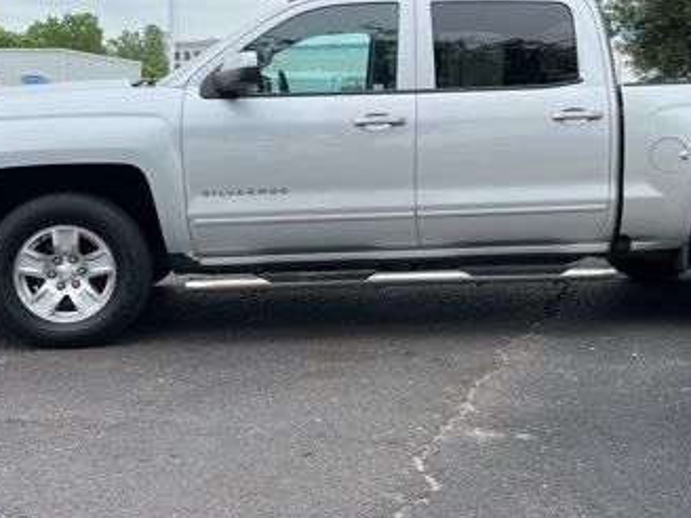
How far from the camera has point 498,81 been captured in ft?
19.5

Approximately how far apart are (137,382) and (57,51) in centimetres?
3245

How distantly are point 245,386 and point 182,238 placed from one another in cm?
111

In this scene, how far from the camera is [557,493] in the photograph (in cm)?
383

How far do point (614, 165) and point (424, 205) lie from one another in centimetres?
112

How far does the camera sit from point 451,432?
4497 millimetres

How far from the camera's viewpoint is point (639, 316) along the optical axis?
6.63 m

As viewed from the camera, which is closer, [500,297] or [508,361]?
[508,361]

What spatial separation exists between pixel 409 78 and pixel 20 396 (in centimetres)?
268

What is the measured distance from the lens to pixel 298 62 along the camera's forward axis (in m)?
5.99

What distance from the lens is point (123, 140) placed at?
5.86 metres

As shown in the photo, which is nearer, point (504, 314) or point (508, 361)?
point (508, 361)

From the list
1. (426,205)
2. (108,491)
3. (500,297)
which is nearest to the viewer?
(108,491)

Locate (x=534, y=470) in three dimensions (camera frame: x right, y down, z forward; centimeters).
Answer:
(74, 82, 405)

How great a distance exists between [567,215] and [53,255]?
2.95 m

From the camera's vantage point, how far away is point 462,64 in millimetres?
5936

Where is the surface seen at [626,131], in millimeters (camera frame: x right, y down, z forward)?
(1628, -737, 5888)

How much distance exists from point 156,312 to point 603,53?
3.38 metres

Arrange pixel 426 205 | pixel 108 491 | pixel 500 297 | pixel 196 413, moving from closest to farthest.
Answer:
pixel 108 491 → pixel 196 413 → pixel 426 205 → pixel 500 297

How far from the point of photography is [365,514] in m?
3.70

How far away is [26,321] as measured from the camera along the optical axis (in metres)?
6.02

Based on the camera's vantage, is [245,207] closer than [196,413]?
No

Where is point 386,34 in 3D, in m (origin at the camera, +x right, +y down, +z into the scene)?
(0.24, -1.30, 5.96)
